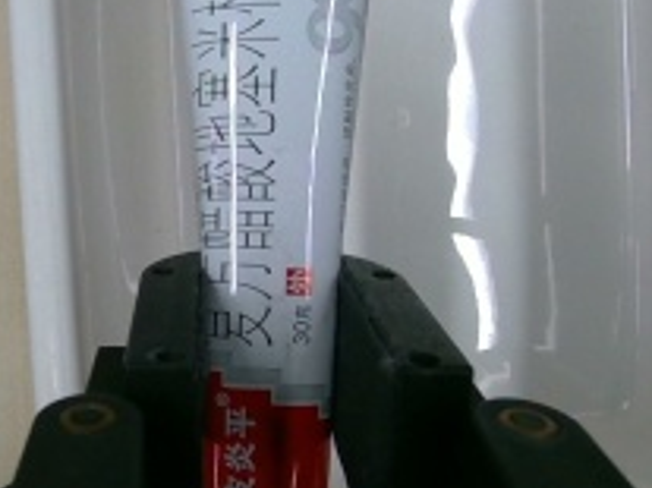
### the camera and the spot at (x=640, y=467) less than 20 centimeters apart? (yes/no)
no

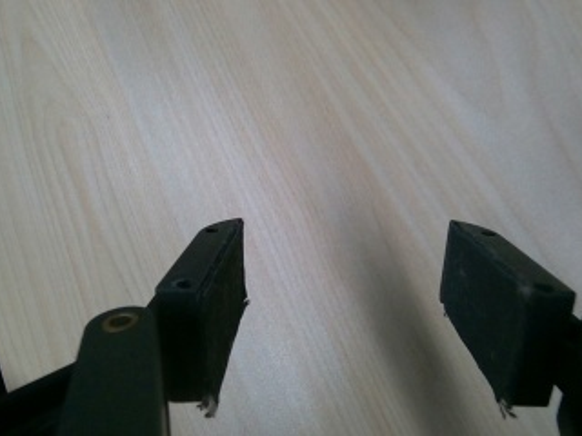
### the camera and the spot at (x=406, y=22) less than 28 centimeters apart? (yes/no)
yes

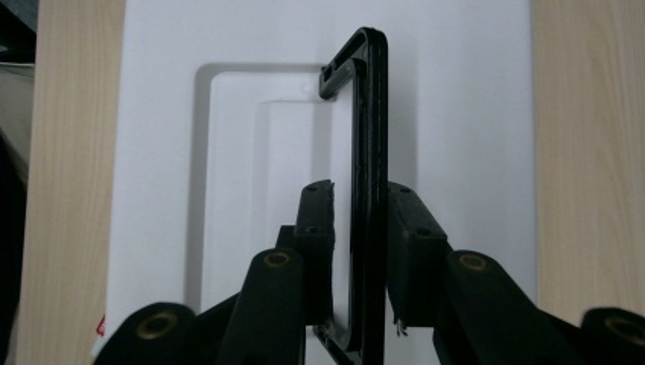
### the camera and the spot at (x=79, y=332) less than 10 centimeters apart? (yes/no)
no

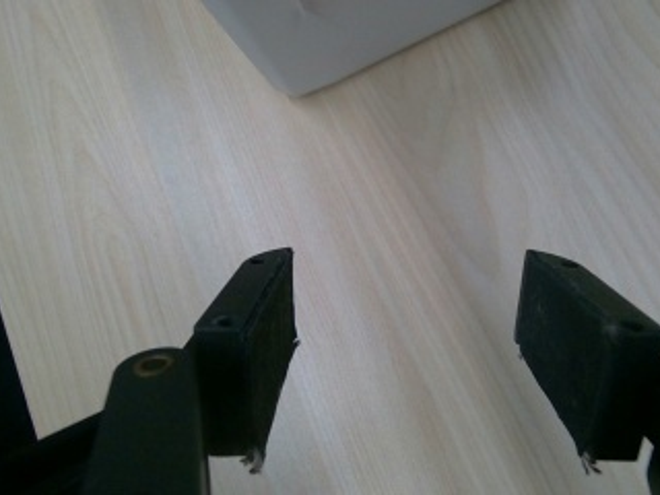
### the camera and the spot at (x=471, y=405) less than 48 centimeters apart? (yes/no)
yes

